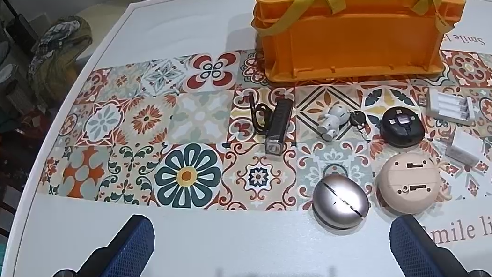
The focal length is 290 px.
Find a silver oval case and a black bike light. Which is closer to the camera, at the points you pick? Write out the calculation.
Silver oval case: pixel (340, 204), depth ≈ 28.5 cm
Black bike light: pixel (275, 127), depth ≈ 34.9 cm
Depths: 28.5 < 34.9
Closer: silver oval case
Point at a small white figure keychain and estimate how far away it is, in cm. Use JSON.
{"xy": [334, 122], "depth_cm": 35.4}
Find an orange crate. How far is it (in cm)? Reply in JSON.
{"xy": [350, 38], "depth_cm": 36.5}
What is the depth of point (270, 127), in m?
0.350
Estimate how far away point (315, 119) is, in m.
0.386
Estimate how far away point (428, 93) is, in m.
0.380
